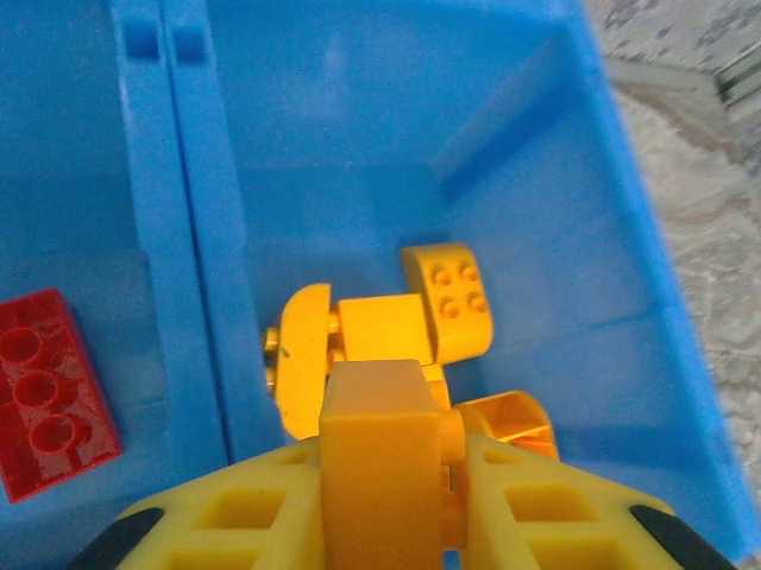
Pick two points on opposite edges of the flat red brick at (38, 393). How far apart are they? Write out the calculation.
Physical size ≈ 6.5 cm
Edge pixels: (7, 300), (67, 479)
Size in pixels = √((67 - 7)² + (479 - 300)²) = 189 px
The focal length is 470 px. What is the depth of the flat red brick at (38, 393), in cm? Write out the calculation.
Depth = focal length · physical size / size in pixels = 470 · 6.5 / 189 = 16.2 cm
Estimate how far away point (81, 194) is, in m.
0.194
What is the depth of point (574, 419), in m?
0.200
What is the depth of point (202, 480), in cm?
7.1
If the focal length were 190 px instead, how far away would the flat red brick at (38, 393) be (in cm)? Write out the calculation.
Depth = focal length · physical size / size in pixels = 190 · 6.5 / 189 = 6.5 cm
